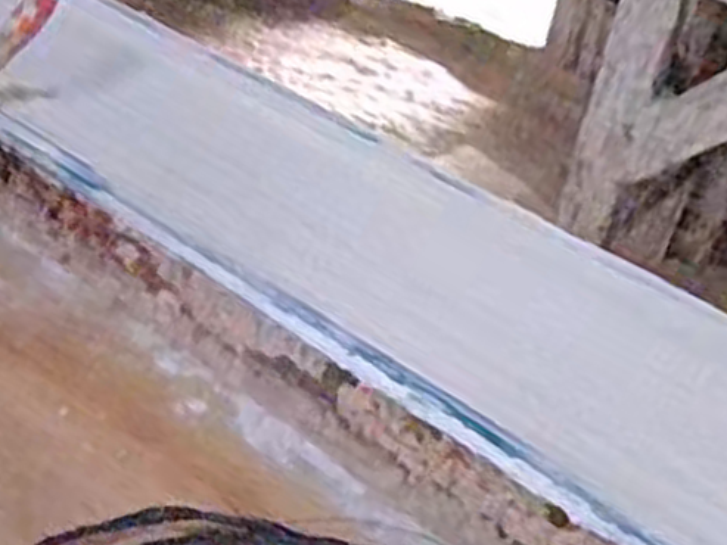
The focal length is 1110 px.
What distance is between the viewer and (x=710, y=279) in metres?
2.463

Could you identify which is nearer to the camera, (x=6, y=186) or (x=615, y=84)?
(x=6, y=186)

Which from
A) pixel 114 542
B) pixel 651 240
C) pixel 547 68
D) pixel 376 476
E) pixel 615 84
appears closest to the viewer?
pixel 114 542

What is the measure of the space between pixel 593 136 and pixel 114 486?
115.6 centimetres

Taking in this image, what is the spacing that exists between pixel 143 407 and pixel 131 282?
106 millimetres

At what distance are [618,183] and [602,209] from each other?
4.9 cm

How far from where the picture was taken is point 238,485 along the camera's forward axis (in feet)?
1.950

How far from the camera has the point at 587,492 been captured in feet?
1.737

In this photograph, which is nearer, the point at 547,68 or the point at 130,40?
the point at 130,40

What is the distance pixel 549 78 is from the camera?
2.860 meters

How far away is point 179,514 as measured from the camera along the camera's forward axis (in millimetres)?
549

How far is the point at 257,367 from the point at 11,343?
0.150 metres

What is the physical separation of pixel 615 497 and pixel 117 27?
470 mm

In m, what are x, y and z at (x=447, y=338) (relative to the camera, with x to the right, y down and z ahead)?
(0.044, 0.036, 0.617)

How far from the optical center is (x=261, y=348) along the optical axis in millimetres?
634

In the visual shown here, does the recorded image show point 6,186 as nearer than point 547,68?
Yes

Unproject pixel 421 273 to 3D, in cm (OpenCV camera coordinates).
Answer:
(3.2, 0.1, 67.1)

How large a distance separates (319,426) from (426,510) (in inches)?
3.08

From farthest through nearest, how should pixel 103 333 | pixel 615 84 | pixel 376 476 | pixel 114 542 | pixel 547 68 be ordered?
pixel 547 68, pixel 615 84, pixel 103 333, pixel 376 476, pixel 114 542

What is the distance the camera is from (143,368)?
0.647 meters

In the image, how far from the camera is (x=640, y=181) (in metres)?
1.596

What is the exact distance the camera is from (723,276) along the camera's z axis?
2.450 metres

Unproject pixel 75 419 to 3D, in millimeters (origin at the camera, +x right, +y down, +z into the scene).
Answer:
(-163, 83, 609)
